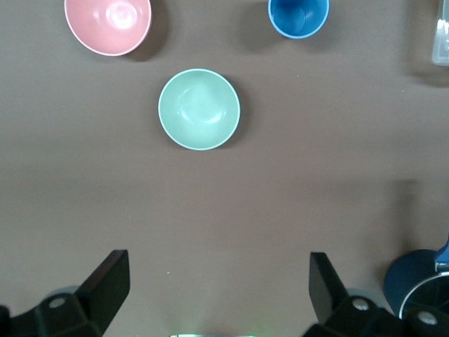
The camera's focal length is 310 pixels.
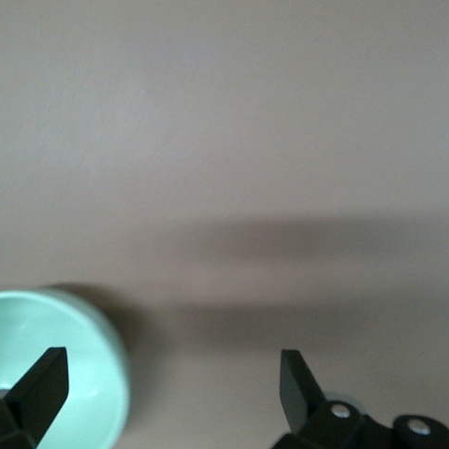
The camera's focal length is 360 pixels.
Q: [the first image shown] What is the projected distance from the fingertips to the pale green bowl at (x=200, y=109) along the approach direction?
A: 40.8 centimetres
